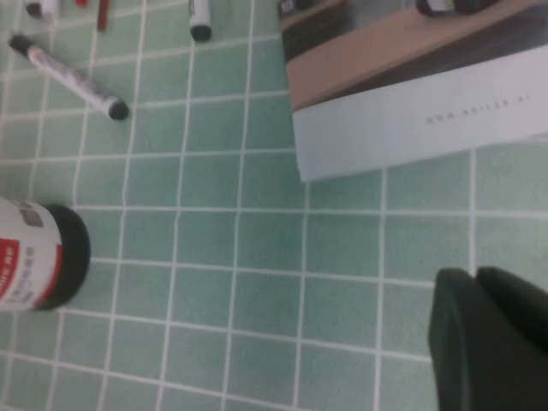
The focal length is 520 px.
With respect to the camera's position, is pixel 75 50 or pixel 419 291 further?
pixel 75 50

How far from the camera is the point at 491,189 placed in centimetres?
28.2

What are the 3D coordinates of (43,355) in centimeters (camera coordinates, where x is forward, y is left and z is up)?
(39.8, 17.1, -11.0)

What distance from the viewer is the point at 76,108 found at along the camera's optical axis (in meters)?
0.422

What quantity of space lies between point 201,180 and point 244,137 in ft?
0.141

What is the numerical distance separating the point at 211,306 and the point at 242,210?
0.068 meters

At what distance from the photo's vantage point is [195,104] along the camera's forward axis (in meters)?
0.374

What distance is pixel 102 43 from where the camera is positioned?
1.384ft

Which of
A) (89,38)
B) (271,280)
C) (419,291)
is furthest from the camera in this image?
(89,38)

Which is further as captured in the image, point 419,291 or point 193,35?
point 193,35

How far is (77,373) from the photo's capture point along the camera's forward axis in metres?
0.383

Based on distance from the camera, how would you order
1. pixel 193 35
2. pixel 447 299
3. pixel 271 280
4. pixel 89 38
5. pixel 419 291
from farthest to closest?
pixel 89 38 > pixel 193 35 > pixel 271 280 > pixel 419 291 > pixel 447 299

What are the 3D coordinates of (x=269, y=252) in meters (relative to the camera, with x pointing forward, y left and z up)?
(0.332, -0.001, -0.026)

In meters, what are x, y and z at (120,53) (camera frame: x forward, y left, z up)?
(0.412, 0.116, 0.125)

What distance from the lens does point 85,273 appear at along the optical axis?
38.8 centimetres

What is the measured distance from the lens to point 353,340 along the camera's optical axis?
302mm

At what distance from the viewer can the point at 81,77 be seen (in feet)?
1.356

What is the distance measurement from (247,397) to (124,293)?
0.119m

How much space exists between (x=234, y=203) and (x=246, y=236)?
25 mm

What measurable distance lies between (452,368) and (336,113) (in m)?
0.239

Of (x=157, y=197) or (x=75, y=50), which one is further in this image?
(x=75, y=50)

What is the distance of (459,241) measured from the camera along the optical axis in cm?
28.5

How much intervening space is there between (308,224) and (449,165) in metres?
0.089
